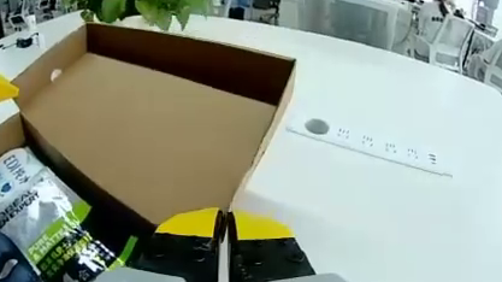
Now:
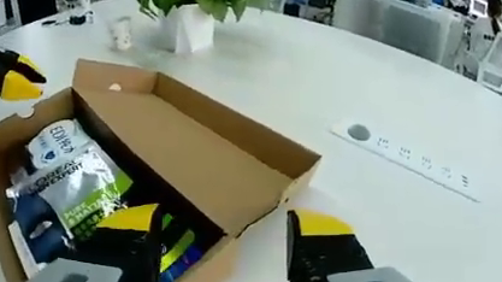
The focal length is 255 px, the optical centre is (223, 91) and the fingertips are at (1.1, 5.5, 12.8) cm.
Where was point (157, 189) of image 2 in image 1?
[114, 211]
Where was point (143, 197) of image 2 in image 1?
[104, 221]
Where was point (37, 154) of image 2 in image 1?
out of view
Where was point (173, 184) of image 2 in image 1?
[131, 205]
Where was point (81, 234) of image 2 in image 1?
[47, 269]
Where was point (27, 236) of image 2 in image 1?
out of view
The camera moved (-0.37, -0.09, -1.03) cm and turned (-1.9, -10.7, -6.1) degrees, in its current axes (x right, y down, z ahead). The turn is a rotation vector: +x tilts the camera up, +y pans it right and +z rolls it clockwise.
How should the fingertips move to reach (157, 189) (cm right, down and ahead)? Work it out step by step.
Same point in image 1: (114, 211)
Lens distortion: too large to triangulate
Estimated depth ≈ 19.5 cm
Right of the camera ≈ -5.5 cm
Down from the camera ≈ 8.1 cm
Offset = (right, down, depth) − fingertips = (-5.5, 8.1, 19.5) − (1.1, 5.5, 12.8) = (-6.6, 2.6, 6.7) cm
If I closed now, would that point be between the fingertips? no
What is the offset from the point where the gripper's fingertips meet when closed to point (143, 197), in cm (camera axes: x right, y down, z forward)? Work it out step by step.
Same point in image 1: (104, 221)
Lens distortion: too large to triangulate
Estimated depth ≈ 19.2 cm
Right of the camera ≈ -6.6 cm
Down from the camera ≈ 8.7 cm
Offset = (right, down, depth) − fingertips = (-6.6, 8.7, 19.2) − (1.1, 5.5, 12.8) = (-7.7, 3.2, 6.4) cm
If I closed now, would that point be between the fingertips? no
